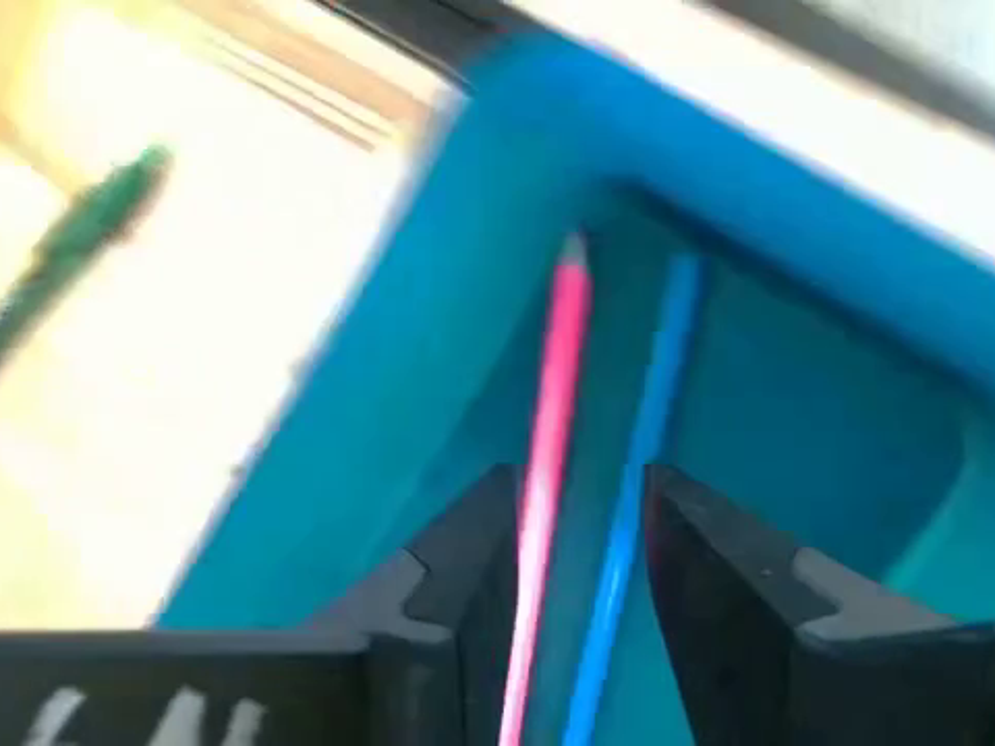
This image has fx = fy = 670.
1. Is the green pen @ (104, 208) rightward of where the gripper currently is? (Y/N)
N
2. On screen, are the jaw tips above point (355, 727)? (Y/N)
Y.
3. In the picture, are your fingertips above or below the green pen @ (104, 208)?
In the picture, the fingertips are below the green pen @ (104, 208).
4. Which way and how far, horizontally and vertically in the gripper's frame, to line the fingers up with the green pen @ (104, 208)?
Move 141 millimetres left and 32 millimetres up.
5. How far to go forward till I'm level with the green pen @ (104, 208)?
Around 115 millimetres forward.
